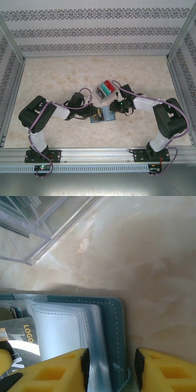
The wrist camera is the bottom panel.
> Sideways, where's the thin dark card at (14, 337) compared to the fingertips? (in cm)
7.5 left
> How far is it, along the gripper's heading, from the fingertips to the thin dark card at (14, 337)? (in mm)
26
